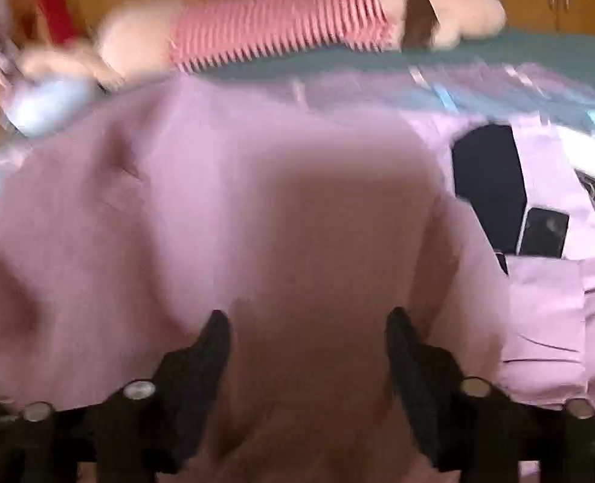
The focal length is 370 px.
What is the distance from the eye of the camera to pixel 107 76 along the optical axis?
2.610 ft

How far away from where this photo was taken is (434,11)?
63.7 centimetres

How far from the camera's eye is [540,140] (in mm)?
219

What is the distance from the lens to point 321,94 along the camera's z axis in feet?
1.737

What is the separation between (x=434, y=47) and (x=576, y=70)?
31.9 centimetres

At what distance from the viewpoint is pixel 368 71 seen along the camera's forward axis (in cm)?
59.4

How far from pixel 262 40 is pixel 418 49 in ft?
1.172

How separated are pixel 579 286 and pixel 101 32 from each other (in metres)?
1.134

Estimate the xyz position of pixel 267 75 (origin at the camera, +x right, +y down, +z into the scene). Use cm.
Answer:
(-6.0, -32.1, 66.9)

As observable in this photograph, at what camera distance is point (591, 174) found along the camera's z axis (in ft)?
0.940

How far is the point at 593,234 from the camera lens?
16.5 centimetres

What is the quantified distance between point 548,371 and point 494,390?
106 mm

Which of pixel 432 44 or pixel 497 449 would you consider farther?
pixel 432 44

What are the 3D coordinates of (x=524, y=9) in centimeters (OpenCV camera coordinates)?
(70.7, -72.0, 83.3)

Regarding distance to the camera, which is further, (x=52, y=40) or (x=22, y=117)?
(x=52, y=40)

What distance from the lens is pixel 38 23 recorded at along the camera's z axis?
777 millimetres

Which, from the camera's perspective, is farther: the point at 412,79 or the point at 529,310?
the point at 412,79
